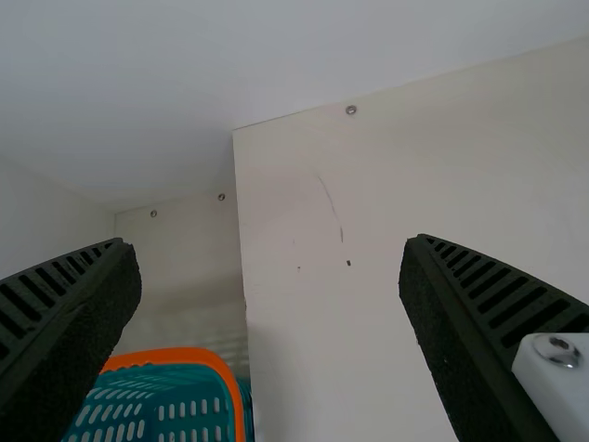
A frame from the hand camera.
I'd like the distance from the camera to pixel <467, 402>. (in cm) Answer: about 7.5 centimeters
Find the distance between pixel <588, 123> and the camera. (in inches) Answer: about 16.3 inches
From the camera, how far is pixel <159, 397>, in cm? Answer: about 46.0 centimeters
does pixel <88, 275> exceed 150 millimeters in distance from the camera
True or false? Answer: false
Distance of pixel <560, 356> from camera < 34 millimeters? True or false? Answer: false
